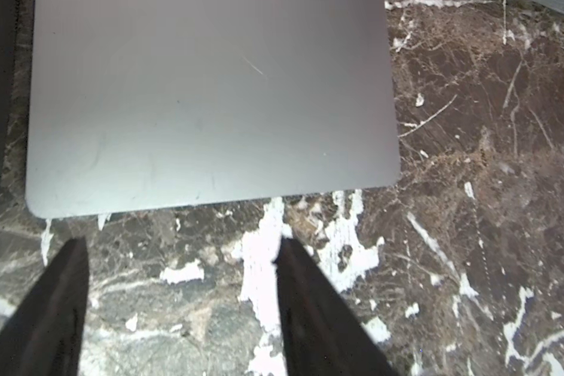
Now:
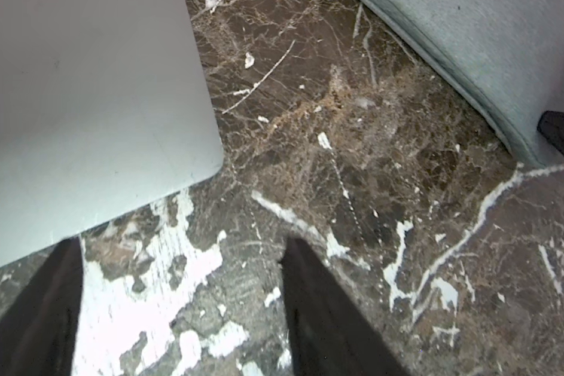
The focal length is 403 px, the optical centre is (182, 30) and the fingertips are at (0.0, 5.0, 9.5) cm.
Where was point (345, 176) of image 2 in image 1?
[482, 227]
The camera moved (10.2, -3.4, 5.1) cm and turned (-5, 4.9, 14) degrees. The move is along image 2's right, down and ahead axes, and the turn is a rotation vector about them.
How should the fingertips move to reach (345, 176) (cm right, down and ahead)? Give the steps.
Same point in image 1: (482, 227)
Lens distortion: small
With the camera's turn undone = (482, 227) rotated by (5, -4.9, -14) degrees = (455, 109)
Disparity in x = 455 - 345 = 110 px
Pixels from centre = 455 - 182 = 273 px
Depth = (focal length * move right - pixels from centre * move ahead) / disparity = (403 * 10.2 - 273 * 5.1) / 110 = (4110.6 - 1392.3) / 110 = 2718.3 / 110 = 24.7 cm
Right of the camera ~ 10.0 cm
Down from the camera ~ 8.4 cm
Offset = (right, down, depth) - fingertips = (10.0, 8.4, 24.7) - (0.0, 5.0, 9.5) = (10.0, 3.4, 15.2) cm
Would closing now pinch that exact spot? no
